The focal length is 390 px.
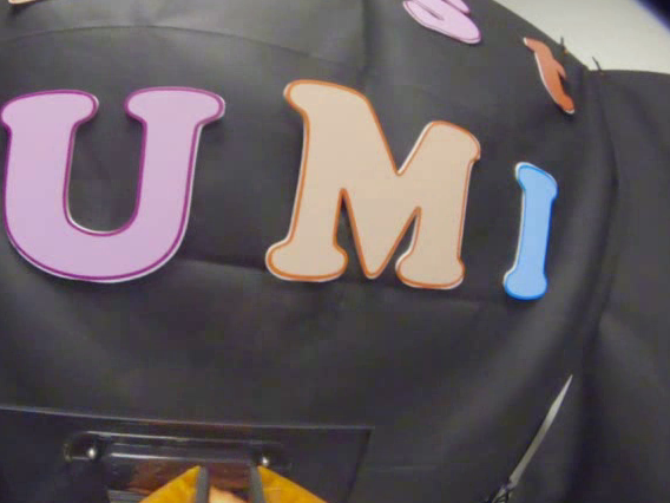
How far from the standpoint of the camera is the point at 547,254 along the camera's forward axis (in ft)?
2.263

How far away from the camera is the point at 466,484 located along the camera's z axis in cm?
69.9

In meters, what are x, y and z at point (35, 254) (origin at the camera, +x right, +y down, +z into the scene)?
(-0.378, -0.013, 0.391)

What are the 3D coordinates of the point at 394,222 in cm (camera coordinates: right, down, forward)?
(8.1, -4.6, 52.0)

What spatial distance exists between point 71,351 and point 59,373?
4.8cm

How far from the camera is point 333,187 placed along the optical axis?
47.5cm

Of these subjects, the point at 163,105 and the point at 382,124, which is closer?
the point at 163,105

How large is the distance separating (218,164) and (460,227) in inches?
14.23

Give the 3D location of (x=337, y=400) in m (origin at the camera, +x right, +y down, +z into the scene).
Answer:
(0.013, 0.251, 0.537)

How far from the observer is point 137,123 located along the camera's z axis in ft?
1.354

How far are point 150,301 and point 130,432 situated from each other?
23.6cm

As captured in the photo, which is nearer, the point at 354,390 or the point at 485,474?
the point at 354,390

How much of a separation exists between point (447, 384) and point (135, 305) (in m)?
0.522

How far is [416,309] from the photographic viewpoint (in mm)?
568

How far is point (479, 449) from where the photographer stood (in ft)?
2.235

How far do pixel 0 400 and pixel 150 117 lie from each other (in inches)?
20.78

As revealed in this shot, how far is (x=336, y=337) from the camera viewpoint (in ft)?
1.715

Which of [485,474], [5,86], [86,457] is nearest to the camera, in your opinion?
[86,457]

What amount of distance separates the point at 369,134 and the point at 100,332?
464 millimetres

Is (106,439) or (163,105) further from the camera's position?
(163,105)

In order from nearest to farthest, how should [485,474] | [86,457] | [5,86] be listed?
[86,457]
[5,86]
[485,474]

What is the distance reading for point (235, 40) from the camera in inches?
17.57

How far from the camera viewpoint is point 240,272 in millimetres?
466
